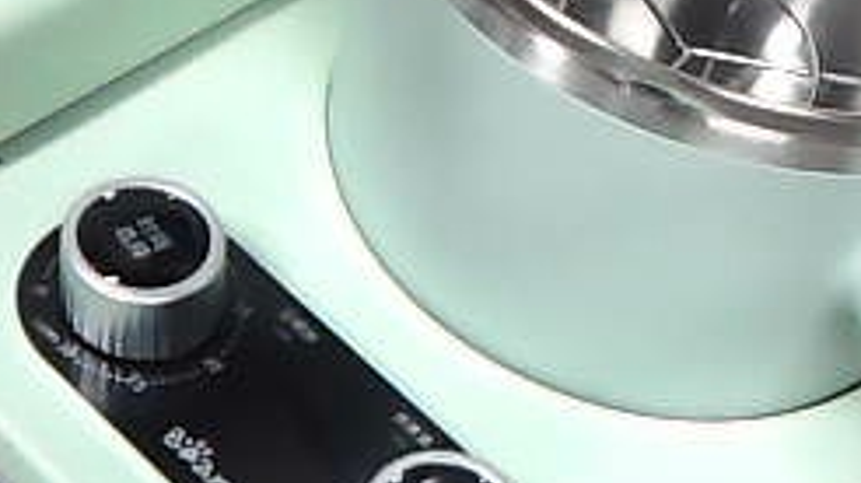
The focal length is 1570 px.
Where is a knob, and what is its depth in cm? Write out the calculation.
Location: (145, 246)
Edges: (143, 183), (143, 362)
Size in pixels = 362 − 183 = 179 px
Physical size ≈ 3.7 cm
Distance from the camera = focal length × physical size ÷ size in pixels = 1570 × 3.7 ÷ 179 = 32.5 cm
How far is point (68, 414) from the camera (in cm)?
31.6
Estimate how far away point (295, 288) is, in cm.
34.3
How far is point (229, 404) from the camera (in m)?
0.323
